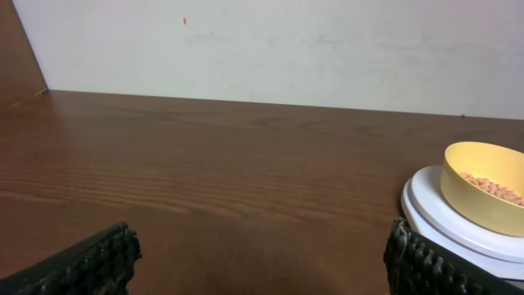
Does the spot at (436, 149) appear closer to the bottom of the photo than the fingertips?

No.

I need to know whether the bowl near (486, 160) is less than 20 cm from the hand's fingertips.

no

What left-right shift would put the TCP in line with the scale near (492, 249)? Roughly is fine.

Probably 22 cm right.

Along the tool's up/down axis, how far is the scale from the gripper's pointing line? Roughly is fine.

Should be 13 cm down.

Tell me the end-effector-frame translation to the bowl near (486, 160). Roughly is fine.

It's 27 cm right, 8 cm down and 21 cm forward in the gripper's frame.

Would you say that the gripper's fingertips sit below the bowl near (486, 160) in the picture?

Yes.

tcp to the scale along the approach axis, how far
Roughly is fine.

About 11 cm along the axis.

